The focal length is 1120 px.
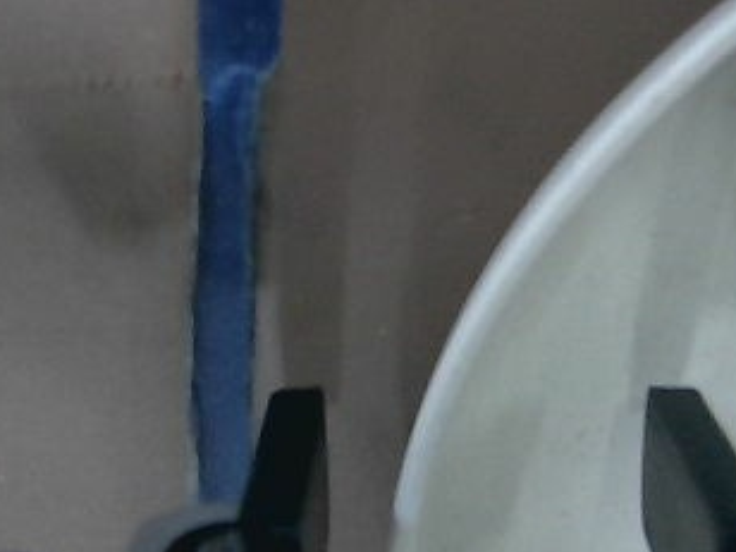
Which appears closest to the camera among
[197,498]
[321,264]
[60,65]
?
[60,65]

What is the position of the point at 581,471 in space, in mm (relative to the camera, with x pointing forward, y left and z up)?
(134, -25, -23)

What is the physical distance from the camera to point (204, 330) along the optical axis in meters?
0.157

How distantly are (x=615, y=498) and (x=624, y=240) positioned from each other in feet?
0.153

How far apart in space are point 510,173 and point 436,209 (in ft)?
0.036

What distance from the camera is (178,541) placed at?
11.4cm

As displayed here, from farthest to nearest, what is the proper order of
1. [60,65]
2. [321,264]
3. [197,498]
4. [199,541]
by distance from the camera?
[197,498], [321,264], [60,65], [199,541]

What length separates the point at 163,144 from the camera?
141 mm

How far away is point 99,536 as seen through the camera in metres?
0.176

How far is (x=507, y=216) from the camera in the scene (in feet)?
0.502

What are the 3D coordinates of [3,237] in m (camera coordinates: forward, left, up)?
(0.145, 0.047, 0.005)

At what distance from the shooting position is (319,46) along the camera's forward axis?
136 millimetres

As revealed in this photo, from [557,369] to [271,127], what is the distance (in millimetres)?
59

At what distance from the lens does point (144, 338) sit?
0.515ft

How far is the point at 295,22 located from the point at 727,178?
0.064m

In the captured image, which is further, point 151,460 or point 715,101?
point 151,460

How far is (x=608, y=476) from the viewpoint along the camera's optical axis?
0.129 metres

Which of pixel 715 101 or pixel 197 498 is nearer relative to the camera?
pixel 715 101

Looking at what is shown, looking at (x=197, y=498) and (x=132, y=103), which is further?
(x=197, y=498)

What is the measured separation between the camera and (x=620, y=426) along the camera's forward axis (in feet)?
0.571

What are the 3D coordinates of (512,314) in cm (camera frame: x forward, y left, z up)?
(16.1, -2.1, -0.5)

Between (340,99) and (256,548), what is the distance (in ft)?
0.187
